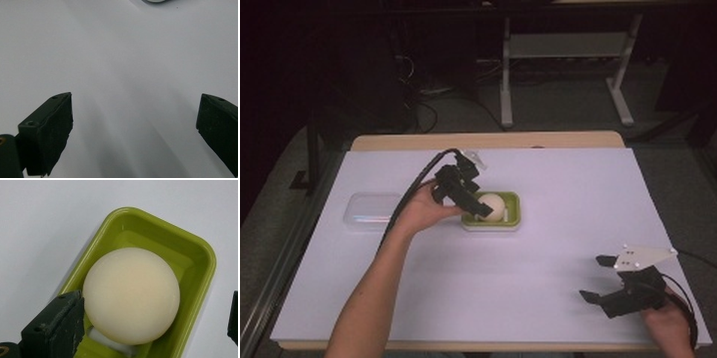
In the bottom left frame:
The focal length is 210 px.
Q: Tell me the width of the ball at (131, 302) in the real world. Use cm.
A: 6.5 centimeters
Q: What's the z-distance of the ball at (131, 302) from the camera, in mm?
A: 138 millimeters
